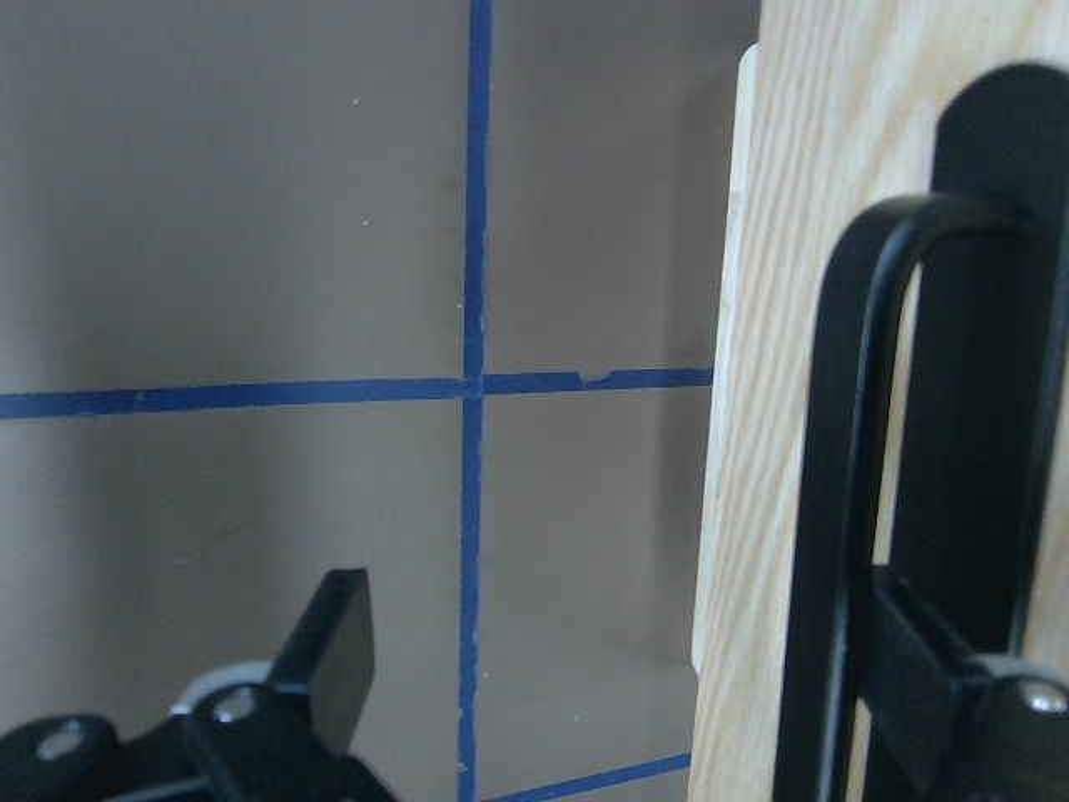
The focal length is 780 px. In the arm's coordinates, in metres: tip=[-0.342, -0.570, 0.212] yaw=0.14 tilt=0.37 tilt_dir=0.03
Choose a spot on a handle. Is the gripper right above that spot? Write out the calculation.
Handle: pixel (834, 502)
Where the gripper would land: (413, 377)
Gap right in the image ≈ 0.026 m
Gap up in the image ≈ 0.028 m (as if seen from straight overhead; perspective puts the point's pixel below the landing spot)
Image right, in the arm's axes = (cos(yaw), sin(yaw)) = (cos(0.14), sin(0.14)) = (0.990, 0.140)
Image up, in the arm's axes = (-sin(yaw), cos(yaw)) = (-0.140, 0.990)
Move = gap right × image right + gap up × image up = 0.026 × (0.990, 0.140) + 0.028 × (-0.140, 0.990) = (0.022, 0.031) m
Goal = tip + move = (-0.342, -0.570) + (0.022, 0.031) = (-0.320, -0.539) m
Distance to move = √(0.022² + 0.031²) = 0.038 m
Lined up (within 0.02 m)? 0.038 ≥ 0.02, so no
